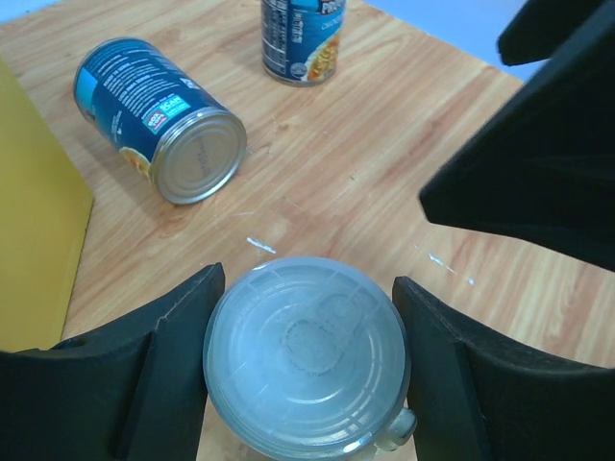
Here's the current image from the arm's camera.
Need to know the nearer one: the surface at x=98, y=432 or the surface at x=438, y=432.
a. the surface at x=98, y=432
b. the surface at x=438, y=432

a. the surface at x=98, y=432

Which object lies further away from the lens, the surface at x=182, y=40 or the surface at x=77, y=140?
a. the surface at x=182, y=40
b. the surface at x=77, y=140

a. the surface at x=182, y=40

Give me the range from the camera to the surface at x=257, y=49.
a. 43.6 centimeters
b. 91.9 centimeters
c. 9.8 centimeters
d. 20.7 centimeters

a. 43.6 centimeters

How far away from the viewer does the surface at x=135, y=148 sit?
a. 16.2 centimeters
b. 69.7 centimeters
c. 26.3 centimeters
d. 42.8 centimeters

c. 26.3 centimeters

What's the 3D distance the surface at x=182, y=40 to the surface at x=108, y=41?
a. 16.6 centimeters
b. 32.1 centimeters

a. 16.6 centimeters

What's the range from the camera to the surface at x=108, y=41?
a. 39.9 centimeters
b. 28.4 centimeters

b. 28.4 centimeters

